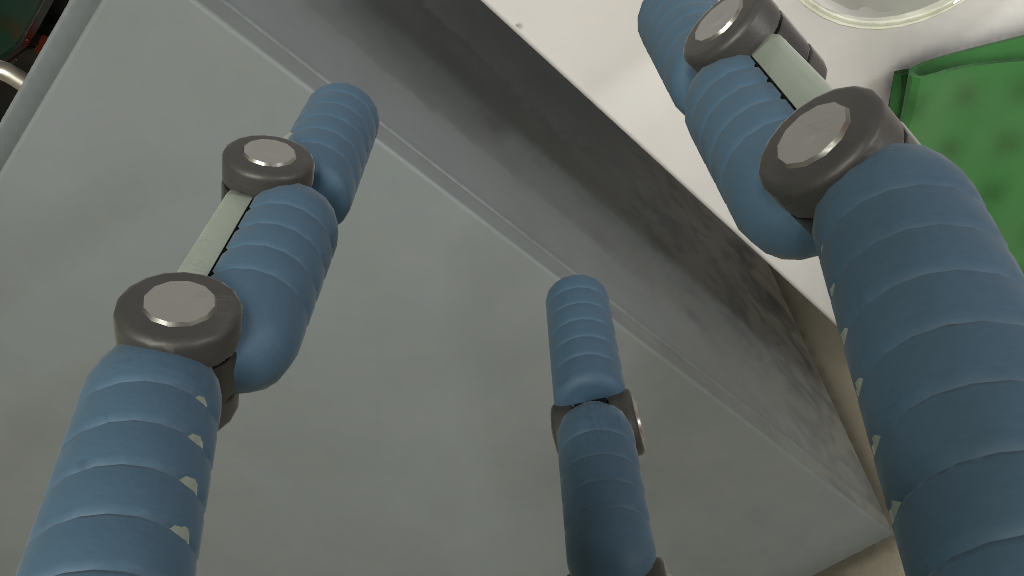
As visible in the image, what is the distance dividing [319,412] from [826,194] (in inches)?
14.12

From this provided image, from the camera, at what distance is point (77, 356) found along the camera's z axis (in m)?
0.382

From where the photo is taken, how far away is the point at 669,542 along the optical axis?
474 millimetres

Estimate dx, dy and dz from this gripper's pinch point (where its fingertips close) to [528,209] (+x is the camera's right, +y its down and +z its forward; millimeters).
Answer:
(4, -15, 215)

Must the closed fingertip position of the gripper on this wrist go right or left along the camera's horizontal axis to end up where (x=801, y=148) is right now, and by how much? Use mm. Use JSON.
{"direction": "right", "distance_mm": 27}

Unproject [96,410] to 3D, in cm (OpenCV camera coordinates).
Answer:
(-4.5, 1.3, 8.5)

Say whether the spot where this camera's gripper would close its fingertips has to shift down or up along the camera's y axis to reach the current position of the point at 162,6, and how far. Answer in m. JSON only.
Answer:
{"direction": "up", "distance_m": 0.079}

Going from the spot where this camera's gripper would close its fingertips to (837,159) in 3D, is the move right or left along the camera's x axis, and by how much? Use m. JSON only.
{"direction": "right", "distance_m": 0.029}

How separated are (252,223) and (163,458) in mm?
47

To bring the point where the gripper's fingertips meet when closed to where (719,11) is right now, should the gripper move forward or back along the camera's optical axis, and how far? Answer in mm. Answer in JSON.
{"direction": "back", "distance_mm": 45}

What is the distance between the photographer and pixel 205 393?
3.65 inches

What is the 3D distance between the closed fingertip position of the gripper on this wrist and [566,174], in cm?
29.3

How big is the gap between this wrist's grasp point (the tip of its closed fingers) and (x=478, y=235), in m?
0.177

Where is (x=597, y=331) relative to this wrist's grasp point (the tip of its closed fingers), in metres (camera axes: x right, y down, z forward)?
(0.015, 0.032, 0.011)

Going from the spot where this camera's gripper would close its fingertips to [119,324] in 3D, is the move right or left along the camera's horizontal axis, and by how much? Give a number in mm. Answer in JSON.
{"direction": "left", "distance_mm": 51}

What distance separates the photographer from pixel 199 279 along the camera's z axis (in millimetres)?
102

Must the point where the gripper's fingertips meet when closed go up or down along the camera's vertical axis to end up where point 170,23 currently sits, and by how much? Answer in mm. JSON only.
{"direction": "up", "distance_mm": 74}

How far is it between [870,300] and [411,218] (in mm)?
279

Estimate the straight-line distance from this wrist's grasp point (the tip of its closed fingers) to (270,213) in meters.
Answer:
0.063

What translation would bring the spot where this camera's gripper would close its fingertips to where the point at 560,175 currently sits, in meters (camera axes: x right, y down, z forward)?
(0.023, -0.041, 0.280)
